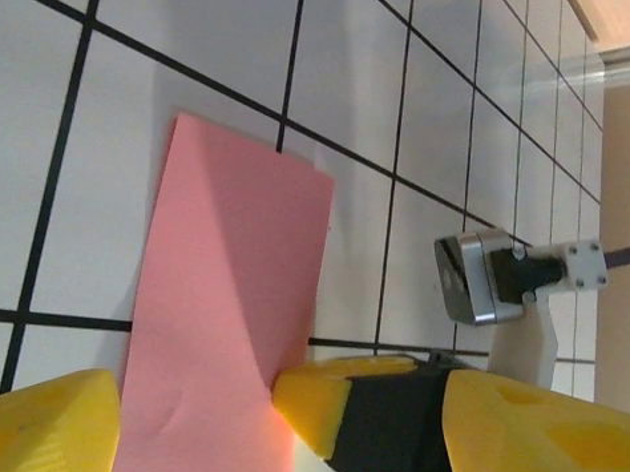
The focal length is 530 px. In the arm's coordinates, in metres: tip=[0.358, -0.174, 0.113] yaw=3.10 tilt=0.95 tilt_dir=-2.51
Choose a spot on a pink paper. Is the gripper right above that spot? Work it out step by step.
Pink paper: at (230, 267)
Going straight down, the gripper lands at: (33, 329)
Offset right in the image ~ 0.080 m
Offset up in the image ~ 0.016 m
Image right, in the arm's axes = (cos(yaw), sin(yaw)) = (cos(3.10), sin(3.10)) = (-0.999, 0.042)
Image up, in the arm's axes = (-sin(yaw), cos(yaw)) = (-0.042, -0.999)
Move = offset right * image right + offset up * image up = 0.080 * (-0.999, 0.042) + 0.016 * (-0.042, -0.999) = (-0.081, -0.013) m
Goal = tip + move = (0.358, -0.174) + (-0.081, -0.013) = (0.277, -0.187) m
Length of the move = sqrt((-0.081)**2 + (-0.013)**2) = 0.082 m
Lined up (within 0.02 m)? 0.082 >= 0.02, so no
